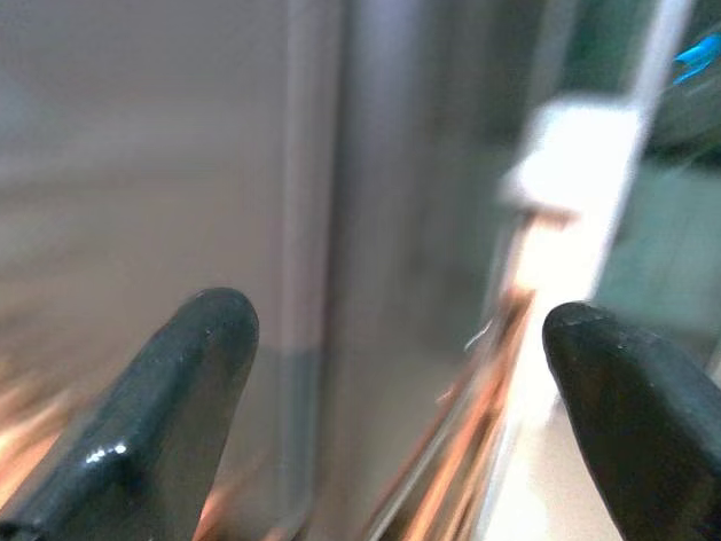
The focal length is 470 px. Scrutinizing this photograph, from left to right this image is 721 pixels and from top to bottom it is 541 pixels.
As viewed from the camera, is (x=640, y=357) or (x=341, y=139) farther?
(x=341, y=139)

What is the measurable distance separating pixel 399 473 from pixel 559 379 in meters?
0.224

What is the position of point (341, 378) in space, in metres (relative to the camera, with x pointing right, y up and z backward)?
(-0.008, -0.046, -0.195)

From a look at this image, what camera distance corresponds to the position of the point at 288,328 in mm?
192

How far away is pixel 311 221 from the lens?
17.2 centimetres

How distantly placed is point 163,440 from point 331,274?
0.395 feet

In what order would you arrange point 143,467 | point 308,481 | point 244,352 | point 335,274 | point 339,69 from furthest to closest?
point 308,481
point 335,274
point 339,69
point 244,352
point 143,467

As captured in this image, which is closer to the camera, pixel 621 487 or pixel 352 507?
pixel 621 487

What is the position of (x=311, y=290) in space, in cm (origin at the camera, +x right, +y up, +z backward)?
(-2.0, -0.8, -18.3)

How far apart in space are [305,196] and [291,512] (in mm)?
163

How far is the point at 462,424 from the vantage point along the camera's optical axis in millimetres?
420

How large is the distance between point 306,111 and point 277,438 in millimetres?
147

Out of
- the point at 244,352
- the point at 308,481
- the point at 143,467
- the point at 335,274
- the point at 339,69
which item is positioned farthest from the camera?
the point at 308,481

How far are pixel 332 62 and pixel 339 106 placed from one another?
0.014 meters

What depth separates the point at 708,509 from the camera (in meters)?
0.058

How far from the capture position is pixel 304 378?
0.654 feet

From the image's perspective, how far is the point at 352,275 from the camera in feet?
0.587

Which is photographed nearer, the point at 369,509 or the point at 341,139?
the point at 341,139

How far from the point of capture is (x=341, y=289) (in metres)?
0.180

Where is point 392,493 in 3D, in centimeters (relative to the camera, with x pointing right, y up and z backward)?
(2.0, -13.8, -28.5)

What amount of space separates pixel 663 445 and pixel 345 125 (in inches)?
5.04

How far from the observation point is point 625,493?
0.073m

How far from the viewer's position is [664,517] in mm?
65
